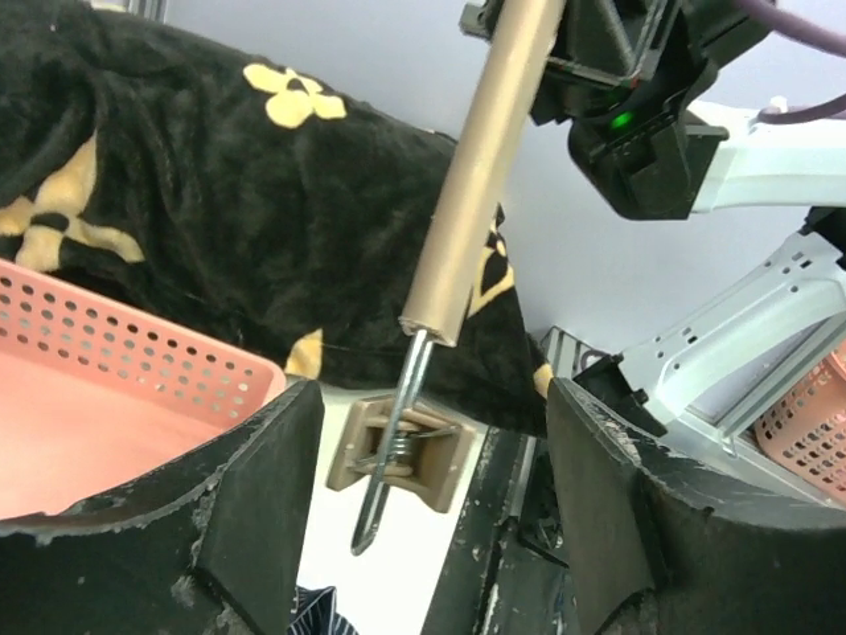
how far is the pink basket at (48,390) in front of gripper along the direction its pointing
I need it in mm. A rough figure will do.
=> 150 mm.
How far off are the gripper fingertips from the tan bar at (524,39) (mm)? A rough figure will do.
=> 90 mm.
In the left-right direction, how far is the pink basket at (48,390) from the fingers (mm)? A rough figure will do.
=> 293 mm left.
